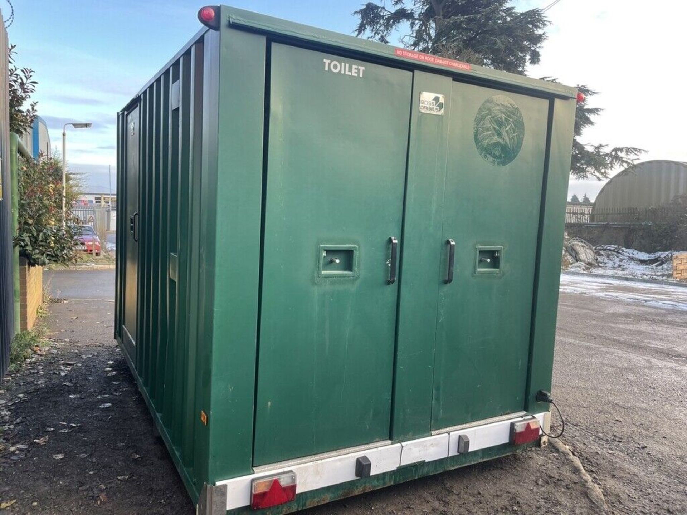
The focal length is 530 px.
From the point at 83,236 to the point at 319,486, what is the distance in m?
18.3

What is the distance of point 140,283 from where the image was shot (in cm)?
457

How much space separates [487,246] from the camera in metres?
3.48

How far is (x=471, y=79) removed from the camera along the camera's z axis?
3.29 metres

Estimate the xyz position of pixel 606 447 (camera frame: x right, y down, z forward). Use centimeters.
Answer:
(216, 157, 438)

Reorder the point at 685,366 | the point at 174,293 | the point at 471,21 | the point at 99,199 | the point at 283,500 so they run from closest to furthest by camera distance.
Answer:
1. the point at 283,500
2. the point at 174,293
3. the point at 685,366
4. the point at 471,21
5. the point at 99,199

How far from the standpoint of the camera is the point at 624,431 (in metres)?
4.75

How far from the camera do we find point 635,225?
81.2 feet

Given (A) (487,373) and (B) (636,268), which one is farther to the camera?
(B) (636,268)

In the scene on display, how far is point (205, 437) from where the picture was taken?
269 cm

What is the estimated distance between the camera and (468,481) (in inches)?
144

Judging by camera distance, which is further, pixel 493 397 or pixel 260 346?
pixel 493 397

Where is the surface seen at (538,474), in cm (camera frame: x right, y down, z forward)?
(140, 156, 383)

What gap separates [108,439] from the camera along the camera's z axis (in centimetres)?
414

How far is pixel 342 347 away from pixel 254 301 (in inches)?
24.3

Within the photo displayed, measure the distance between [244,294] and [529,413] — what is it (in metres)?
2.30

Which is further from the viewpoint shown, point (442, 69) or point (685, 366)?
point (685, 366)

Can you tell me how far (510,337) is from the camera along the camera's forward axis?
3.65 m

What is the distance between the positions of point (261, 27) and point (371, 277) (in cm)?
143

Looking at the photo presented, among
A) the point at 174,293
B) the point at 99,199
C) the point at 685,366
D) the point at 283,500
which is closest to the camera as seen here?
the point at 283,500

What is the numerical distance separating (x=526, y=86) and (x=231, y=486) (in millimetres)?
2972

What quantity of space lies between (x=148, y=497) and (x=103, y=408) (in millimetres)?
1733

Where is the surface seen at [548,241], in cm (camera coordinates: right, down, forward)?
(144, -11, 373)
